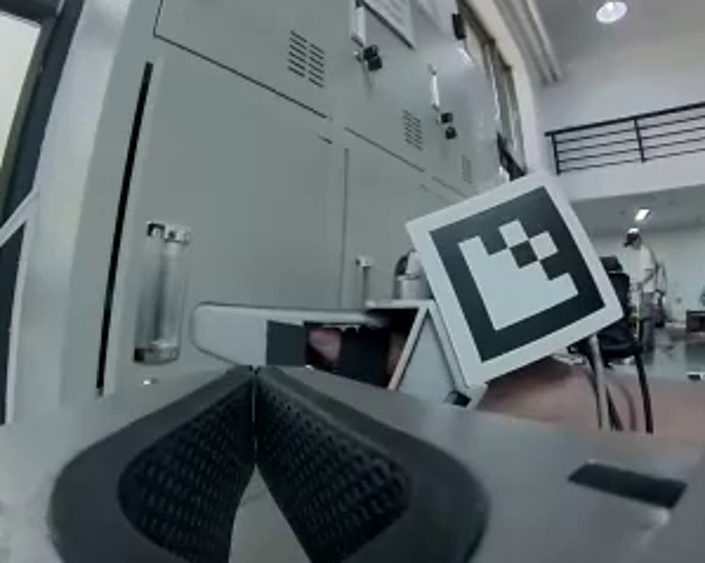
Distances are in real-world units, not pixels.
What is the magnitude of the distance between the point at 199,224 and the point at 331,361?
0.621 feet

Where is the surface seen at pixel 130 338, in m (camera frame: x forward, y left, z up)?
(0.235, 0.159, -0.049)

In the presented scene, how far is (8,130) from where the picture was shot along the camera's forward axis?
0.580 meters

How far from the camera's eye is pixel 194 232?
0.920 feet

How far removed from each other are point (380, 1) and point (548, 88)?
6637 millimetres

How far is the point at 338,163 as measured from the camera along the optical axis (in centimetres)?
45.0

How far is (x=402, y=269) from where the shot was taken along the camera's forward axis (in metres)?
0.205

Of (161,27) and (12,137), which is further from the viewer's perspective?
(12,137)

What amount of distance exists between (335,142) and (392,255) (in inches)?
7.91

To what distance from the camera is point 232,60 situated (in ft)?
0.996

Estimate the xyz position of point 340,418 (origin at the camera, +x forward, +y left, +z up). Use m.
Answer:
(0.084, 0.002, -0.031)

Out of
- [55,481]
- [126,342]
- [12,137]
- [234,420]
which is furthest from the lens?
[12,137]

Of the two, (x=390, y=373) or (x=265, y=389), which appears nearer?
(x=265, y=389)

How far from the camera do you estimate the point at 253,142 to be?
1.088 ft

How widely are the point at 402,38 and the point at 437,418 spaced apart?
73.7 centimetres

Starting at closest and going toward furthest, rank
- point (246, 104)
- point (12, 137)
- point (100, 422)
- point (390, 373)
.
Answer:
1. point (100, 422)
2. point (390, 373)
3. point (246, 104)
4. point (12, 137)

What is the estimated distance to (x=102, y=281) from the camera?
8.90 inches

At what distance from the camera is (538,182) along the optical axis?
14.0 centimetres

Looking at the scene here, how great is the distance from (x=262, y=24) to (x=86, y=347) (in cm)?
38.6

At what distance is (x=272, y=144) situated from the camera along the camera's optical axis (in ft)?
1.157

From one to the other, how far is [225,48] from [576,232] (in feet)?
1.125

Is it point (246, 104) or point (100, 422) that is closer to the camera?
point (100, 422)

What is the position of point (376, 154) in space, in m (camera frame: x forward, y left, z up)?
(0.527, -0.041, 0.189)
